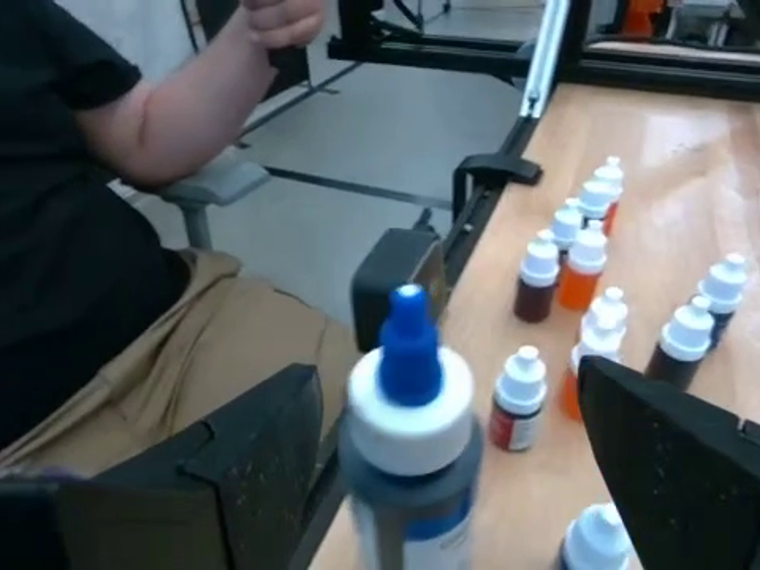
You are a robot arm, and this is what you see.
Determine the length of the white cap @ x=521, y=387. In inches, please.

1 inch

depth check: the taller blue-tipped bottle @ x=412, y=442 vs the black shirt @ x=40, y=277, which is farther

The black shirt

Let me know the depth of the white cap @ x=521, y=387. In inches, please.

7 inches

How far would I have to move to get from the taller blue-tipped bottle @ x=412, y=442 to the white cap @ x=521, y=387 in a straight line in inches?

4 inches

